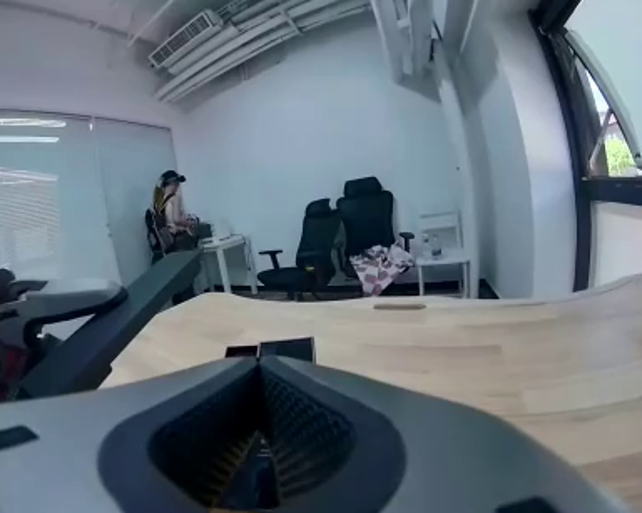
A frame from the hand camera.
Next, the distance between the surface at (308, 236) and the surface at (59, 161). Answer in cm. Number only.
272.3
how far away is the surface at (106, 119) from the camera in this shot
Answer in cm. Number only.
199.8
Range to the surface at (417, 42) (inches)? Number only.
55.6
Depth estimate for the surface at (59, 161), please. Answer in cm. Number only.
159.2
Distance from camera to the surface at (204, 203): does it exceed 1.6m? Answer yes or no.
yes
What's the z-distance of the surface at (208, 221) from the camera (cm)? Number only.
308.5
